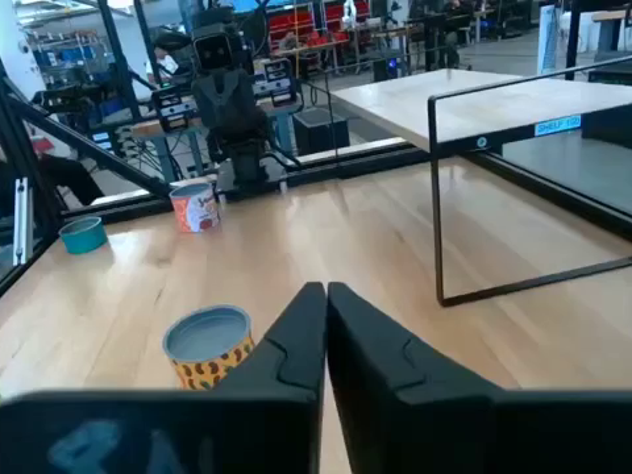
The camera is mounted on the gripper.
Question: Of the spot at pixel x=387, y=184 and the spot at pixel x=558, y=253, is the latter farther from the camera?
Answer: No

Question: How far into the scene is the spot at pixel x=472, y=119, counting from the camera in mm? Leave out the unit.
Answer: 364

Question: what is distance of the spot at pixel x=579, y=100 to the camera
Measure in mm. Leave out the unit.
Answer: 363

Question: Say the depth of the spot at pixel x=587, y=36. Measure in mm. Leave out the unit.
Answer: 3777

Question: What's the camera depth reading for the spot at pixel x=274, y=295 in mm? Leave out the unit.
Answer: 439

